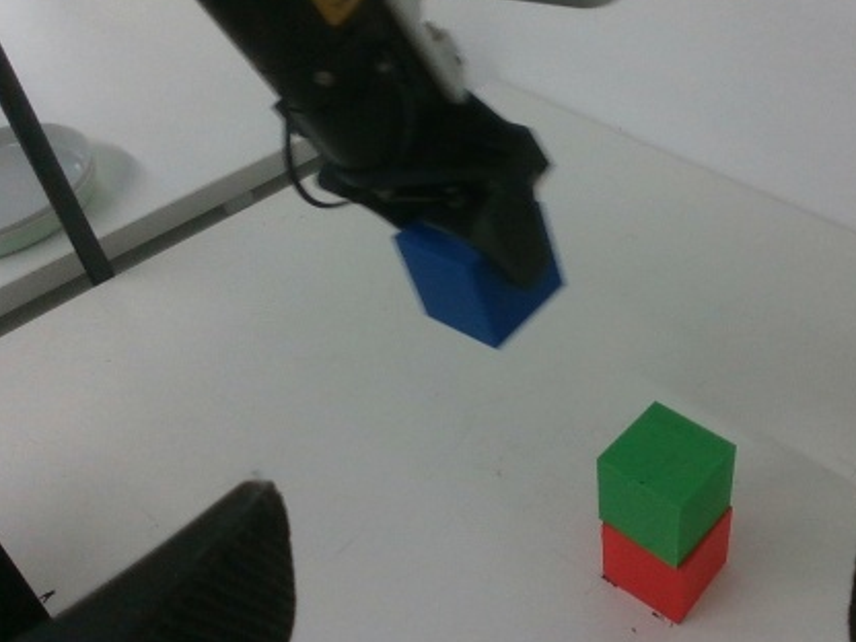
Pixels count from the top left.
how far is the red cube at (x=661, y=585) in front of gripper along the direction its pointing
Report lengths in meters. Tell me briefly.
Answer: About 0.312 m.
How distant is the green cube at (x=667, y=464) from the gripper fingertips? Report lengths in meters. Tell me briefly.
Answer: About 0.345 m straight-line.
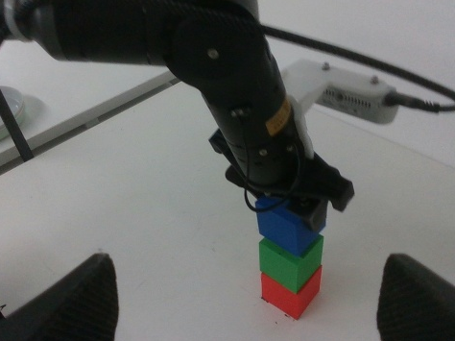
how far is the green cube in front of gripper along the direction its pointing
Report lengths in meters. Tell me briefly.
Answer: About 0.289 m.
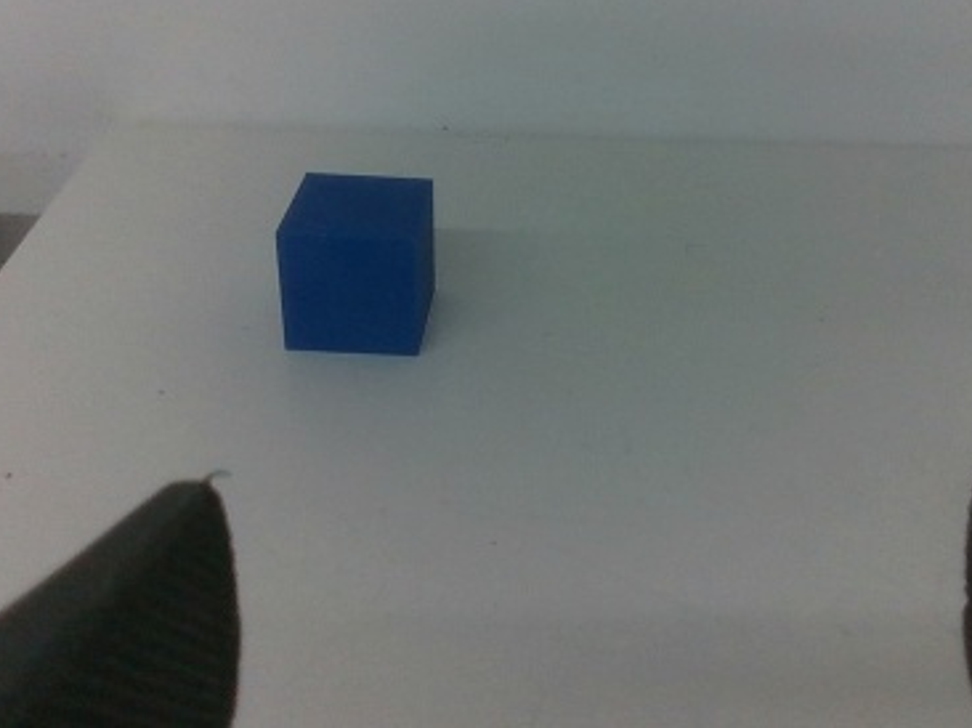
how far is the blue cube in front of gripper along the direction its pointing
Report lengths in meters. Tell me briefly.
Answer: About 0.303 m.
